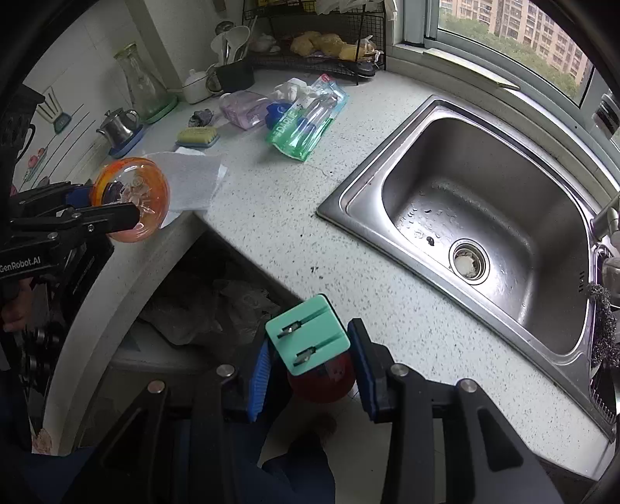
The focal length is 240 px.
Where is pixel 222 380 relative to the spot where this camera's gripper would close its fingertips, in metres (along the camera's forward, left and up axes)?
(-0.055, 0.034, -0.006)

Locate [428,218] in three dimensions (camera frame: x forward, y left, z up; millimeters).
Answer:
(461, -251, 97)

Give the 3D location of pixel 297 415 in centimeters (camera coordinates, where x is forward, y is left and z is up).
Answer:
(83.1, 5.9, -61.8)

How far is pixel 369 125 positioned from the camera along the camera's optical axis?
324 mm

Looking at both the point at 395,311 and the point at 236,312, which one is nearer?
the point at 395,311

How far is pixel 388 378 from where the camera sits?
0.249 feet

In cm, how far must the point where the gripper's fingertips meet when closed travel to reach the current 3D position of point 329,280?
10.5

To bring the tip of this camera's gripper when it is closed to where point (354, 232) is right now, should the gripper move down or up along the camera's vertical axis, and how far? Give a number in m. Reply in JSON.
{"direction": "up", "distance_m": 0.070}

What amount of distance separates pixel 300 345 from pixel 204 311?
610 mm

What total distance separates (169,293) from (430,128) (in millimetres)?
726

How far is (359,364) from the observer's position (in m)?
0.093

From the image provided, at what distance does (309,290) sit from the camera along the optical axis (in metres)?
0.229

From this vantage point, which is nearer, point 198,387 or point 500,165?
point 198,387

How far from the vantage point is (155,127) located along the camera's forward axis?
448 millimetres

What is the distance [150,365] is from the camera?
42.9cm

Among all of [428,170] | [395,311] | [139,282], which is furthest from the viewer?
[428,170]

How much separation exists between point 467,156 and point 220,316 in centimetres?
80.1

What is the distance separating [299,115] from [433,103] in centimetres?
28.0

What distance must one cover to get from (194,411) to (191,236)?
306mm

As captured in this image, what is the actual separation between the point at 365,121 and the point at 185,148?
326 millimetres

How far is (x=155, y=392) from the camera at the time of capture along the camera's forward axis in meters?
0.063

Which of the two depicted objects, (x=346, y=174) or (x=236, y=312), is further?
(x=236, y=312)

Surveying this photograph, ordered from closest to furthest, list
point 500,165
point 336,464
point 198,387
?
point 198,387 → point 500,165 → point 336,464

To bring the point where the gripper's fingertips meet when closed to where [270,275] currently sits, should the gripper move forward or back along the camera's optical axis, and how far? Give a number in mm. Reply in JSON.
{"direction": "forward", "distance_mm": 112}

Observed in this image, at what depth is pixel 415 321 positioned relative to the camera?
206 mm

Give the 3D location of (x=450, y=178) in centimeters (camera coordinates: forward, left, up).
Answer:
(46.4, -32.4, 20.1)

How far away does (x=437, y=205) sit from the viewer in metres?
0.470
